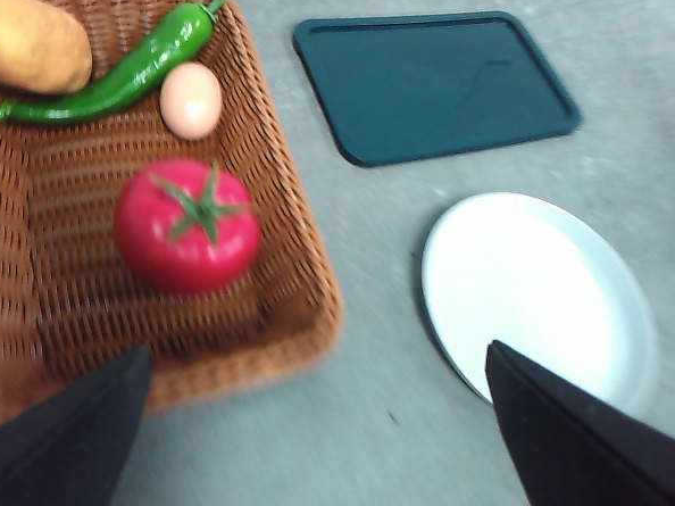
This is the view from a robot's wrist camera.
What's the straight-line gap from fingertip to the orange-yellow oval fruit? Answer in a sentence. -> The orange-yellow oval fruit lies roughly 282 millimeters from the fingertips.
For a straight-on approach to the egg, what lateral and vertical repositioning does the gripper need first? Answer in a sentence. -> The gripper is lined up with the egg once it moves 89 millimeters left and 32 millimeters up.
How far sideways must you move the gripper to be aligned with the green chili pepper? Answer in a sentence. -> Measured sideways from the fingers, the position of the green chili pepper is 142 millimeters left.
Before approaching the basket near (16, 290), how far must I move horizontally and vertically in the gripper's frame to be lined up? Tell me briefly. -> The gripper should go 174 millimeters left and 63 millimeters down.
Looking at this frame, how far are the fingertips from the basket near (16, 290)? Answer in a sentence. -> The Euclidean distance from the gripper fingertips to the basket is 244 millimeters.
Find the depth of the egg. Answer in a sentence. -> In this image, the depth of the egg is roughly 355 millimeters.
